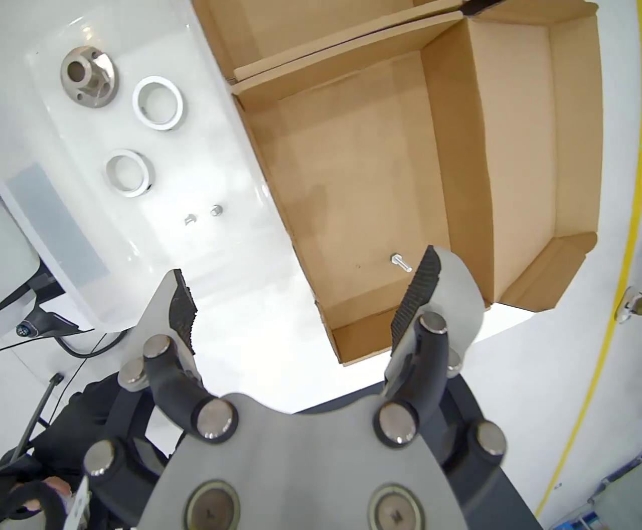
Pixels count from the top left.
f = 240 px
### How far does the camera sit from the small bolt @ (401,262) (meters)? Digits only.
0.329

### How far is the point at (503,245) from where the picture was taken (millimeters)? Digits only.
278

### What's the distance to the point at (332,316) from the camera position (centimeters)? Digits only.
35.2

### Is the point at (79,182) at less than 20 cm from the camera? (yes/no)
No

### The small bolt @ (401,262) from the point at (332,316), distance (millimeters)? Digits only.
125

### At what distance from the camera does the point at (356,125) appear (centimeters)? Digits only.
26.9

